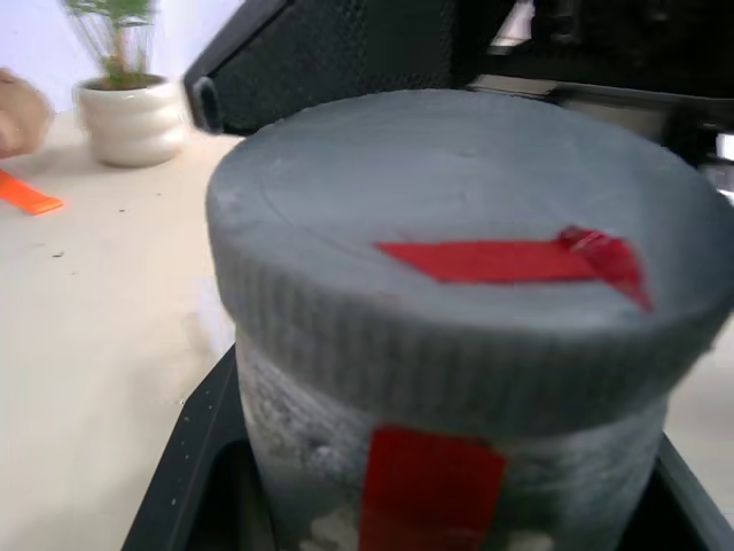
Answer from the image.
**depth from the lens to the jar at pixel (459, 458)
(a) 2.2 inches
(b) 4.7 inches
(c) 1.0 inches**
a

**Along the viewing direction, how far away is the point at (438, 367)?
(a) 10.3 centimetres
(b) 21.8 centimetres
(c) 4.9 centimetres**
c

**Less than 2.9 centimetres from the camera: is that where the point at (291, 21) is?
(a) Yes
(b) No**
b

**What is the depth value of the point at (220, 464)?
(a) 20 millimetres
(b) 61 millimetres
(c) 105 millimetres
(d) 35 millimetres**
b

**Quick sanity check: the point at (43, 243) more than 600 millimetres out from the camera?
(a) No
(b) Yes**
a

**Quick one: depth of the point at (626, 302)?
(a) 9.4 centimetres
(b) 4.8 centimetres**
b

